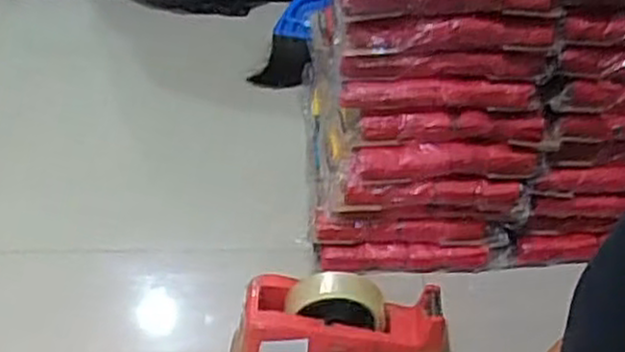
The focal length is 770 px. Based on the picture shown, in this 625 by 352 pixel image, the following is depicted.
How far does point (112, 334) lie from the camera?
31.40 inches

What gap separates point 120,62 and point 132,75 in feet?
0.235

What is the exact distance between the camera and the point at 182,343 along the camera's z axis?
2.646ft

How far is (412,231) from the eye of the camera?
84.0 centimetres

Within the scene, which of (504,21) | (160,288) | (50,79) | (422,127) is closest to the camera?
(504,21)

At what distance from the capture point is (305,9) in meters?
1.136

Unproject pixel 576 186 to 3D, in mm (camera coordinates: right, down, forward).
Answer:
(282, 11, 809)

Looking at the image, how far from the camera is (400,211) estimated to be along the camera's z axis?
0.814 metres

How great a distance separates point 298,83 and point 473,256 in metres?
0.365

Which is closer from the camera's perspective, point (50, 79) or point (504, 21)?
point (504, 21)

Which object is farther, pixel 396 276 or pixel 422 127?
pixel 396 276

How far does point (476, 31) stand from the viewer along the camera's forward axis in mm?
696

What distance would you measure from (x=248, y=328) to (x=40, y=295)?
246 millimetres

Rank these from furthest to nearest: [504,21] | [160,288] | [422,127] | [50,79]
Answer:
[50,79]
[160,288]
[422,127]
[504,21]

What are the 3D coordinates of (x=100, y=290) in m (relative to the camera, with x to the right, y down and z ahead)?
(-0.223, 0.121, 0.825)

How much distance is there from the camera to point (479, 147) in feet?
2.525

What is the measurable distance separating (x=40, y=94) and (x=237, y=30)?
1.038 feet

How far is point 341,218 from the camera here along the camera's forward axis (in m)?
0.819

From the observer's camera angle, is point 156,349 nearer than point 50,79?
Yes

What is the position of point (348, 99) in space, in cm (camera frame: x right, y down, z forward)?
(3.5, -7.4, 74.3)

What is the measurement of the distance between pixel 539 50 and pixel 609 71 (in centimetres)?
7.7

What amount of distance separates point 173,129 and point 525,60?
21.62 inches

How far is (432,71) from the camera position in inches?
28.73
